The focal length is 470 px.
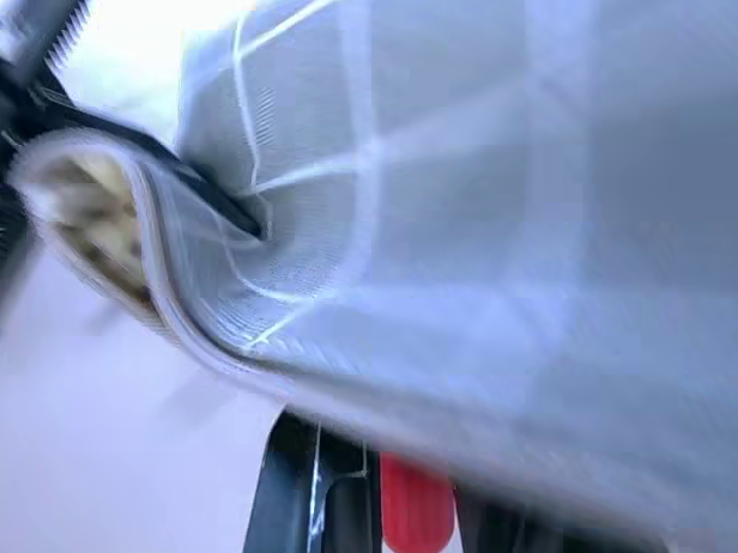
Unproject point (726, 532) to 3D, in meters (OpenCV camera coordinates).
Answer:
(0.072, 0.051, 0.094)

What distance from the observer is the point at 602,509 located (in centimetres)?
9.8

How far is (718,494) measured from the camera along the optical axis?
0.319 ft

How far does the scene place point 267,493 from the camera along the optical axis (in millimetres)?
64

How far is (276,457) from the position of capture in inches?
2.53

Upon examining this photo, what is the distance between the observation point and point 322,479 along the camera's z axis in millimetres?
59

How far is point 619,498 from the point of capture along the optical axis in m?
0.099

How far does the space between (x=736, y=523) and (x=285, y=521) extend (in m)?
0.094

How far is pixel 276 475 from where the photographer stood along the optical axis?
0.063m

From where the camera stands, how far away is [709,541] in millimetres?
94

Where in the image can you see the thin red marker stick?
(416,508)

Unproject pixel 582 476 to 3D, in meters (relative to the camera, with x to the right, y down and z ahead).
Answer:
(0.046, 0.043, 0.101)
